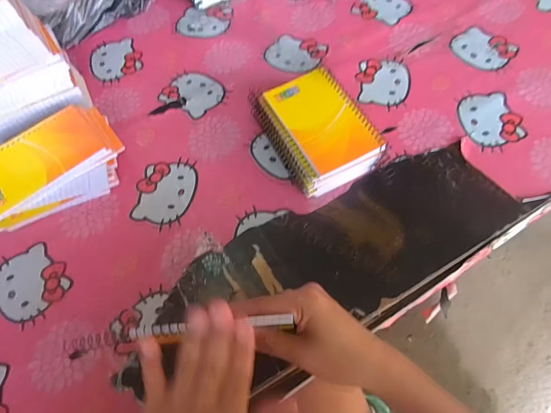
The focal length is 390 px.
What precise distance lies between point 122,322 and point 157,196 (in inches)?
5.76

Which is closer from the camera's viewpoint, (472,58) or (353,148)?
(353,148)

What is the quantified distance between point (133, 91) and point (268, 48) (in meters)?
0.20

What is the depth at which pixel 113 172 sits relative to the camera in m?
0.46

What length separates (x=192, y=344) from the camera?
277 millimetres

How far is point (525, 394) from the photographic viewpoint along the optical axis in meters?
1.13

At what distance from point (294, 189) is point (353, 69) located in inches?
8.22

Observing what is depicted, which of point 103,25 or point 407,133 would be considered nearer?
point 407,133

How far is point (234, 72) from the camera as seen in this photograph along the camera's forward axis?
543 millimetres

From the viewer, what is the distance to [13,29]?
0.40 meters

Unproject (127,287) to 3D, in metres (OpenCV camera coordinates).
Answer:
(-0.156, 0.084, 0.404)

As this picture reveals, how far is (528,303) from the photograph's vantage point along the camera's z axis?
1.24m

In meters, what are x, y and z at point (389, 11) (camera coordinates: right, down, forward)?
(0.174, -0.296, 0.586)

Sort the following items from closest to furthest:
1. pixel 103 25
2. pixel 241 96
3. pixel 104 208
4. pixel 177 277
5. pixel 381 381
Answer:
pixel 381 381 → pixel 177 277 → pixel 104 208 → pixel 241 96 → pixel 103 25

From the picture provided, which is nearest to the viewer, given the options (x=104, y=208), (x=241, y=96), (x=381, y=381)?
(x=381, y=381)

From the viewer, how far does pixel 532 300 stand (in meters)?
1.24

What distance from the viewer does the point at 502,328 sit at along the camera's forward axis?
1.16 metres

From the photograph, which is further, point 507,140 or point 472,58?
point 472,58

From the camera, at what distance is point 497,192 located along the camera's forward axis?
0.43 metres

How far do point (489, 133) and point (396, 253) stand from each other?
8.00 inches

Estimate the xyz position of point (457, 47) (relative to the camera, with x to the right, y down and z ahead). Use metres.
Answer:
(0.256, -0.223, 0.542)

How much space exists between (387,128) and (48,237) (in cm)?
42.2

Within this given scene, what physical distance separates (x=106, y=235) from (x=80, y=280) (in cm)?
5.5
